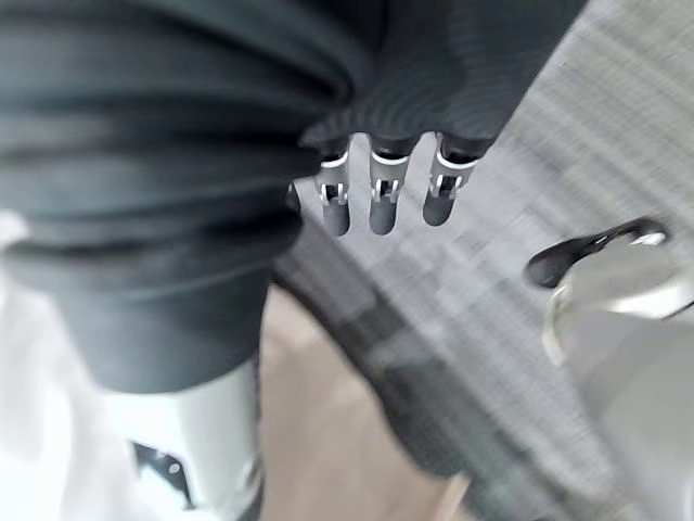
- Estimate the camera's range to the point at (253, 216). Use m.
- ~0.062 m.
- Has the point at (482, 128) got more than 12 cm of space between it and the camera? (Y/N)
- N.
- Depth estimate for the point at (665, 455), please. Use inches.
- ~6.6 in.
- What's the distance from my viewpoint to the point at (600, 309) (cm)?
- ~27.0 cm.
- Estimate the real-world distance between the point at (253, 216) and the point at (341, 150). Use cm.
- ~7.3 cm.
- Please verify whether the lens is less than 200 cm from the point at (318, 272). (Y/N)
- Y.
